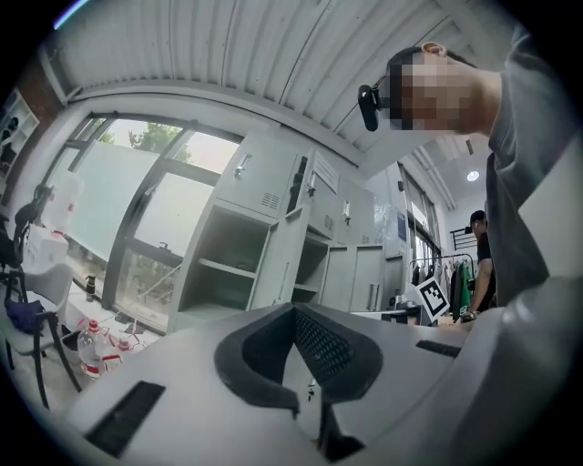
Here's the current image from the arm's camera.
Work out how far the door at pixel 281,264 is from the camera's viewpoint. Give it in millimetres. 378
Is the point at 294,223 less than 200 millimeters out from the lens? no
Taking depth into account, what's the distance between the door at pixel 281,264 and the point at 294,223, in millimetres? 123
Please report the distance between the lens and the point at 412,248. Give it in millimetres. 2388
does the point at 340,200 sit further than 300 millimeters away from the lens yes
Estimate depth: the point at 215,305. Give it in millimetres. 603
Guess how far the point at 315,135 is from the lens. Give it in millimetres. 1380
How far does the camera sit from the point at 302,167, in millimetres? 705
